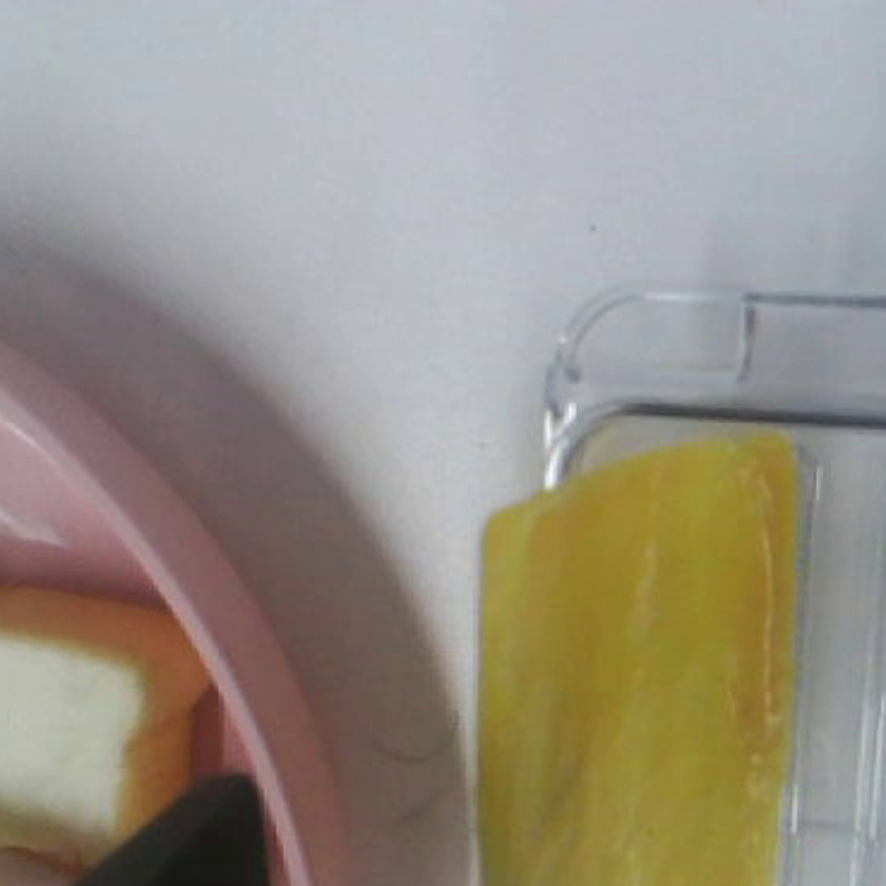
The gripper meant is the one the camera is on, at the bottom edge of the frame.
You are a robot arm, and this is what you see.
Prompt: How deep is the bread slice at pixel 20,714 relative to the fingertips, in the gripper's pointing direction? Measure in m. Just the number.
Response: 0.049

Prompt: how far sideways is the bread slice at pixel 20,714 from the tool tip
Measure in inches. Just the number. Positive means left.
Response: 3.1

